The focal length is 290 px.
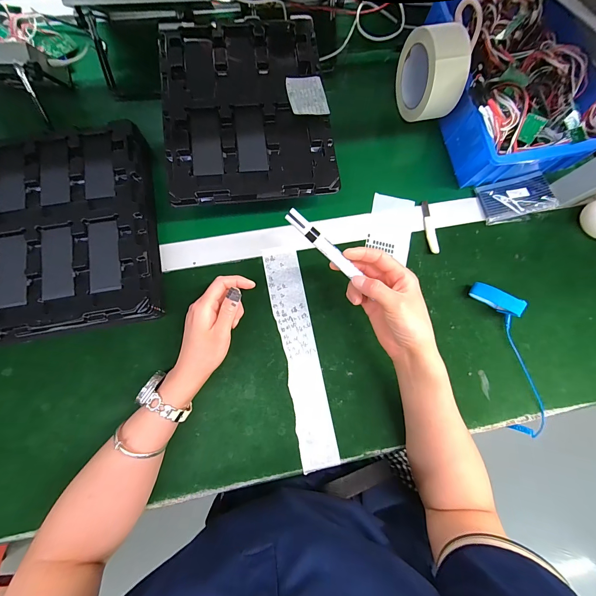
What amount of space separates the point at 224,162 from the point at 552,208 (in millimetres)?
501

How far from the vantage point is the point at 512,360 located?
41.7 centimetres

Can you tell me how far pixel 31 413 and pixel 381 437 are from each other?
17.98 inches

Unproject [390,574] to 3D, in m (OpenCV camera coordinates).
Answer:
(0.067, 0.199, 0.209)

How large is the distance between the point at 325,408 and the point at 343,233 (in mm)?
253

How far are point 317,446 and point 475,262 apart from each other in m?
0.357

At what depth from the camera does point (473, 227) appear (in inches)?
17.85

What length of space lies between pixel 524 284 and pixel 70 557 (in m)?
0.648

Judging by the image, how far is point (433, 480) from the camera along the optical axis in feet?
1.143

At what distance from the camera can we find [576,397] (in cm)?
41.8

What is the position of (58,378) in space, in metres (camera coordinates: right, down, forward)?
(-0.313, 0.106, 0.381)

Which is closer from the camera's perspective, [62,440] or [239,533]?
[239,533]

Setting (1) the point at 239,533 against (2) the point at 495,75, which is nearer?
(1) the point at 239,533

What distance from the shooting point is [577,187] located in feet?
1.388

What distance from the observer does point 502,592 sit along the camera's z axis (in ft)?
0.724

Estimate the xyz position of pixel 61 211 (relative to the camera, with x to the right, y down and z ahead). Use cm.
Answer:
(-30.9, -11.3, 38.0)

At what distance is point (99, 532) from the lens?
0.297 m

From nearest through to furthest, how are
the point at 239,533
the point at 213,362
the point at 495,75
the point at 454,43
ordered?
the point at 239,533 < the point at 213,362 < the point at 454,43 < the point at 495,75

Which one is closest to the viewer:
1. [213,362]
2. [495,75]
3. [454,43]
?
[213,362]

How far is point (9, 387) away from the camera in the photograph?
37.5cm

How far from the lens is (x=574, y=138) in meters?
0.382

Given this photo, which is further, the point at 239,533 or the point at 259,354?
the point at 259,354

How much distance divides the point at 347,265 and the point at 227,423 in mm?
257
